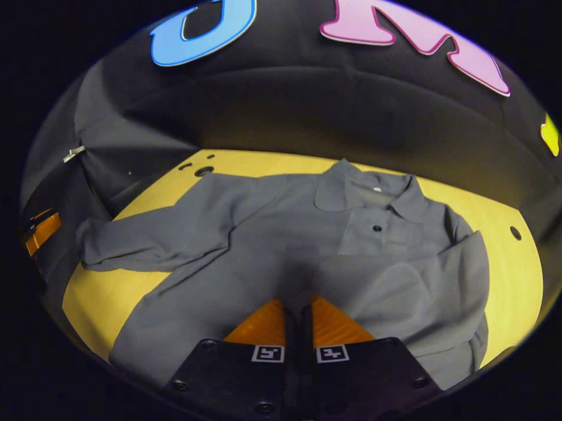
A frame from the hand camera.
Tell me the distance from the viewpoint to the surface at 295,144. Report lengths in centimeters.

41.3 centimeters.

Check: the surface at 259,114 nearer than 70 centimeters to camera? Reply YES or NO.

YES.

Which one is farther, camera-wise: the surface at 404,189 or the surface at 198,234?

The surface at 404,189.

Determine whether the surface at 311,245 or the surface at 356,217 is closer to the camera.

The surface at 311,245.

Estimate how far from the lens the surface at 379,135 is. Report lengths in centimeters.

30.7 centimeters.

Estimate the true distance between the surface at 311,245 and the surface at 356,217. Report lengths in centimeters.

9.8 centimeters.

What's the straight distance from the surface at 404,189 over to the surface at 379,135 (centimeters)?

13.4 centimeters.

